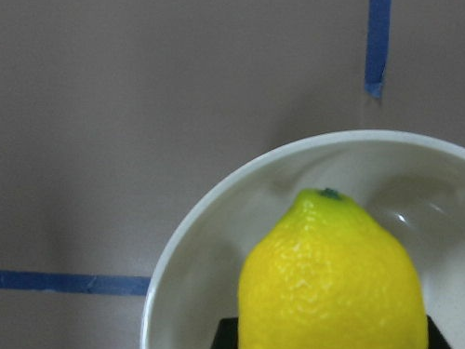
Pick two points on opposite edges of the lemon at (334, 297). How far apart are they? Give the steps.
Physical size: about 6.3 cm
Edges: (238, 297), (421, 297)
Size in the image = 421 - 238 = 183 px
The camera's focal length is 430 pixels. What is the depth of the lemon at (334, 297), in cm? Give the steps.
Depth = focal length * physical size / size in the image = 430 * 6.3 / 183 = 14.8 cm
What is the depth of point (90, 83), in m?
0.207
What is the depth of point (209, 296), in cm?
17.7
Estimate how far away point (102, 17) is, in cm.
20.3
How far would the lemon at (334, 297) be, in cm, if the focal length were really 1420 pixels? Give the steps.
Depth = focal length * physical size / size in the image = 1420 * 6.3 / 183 = 48.9 cm
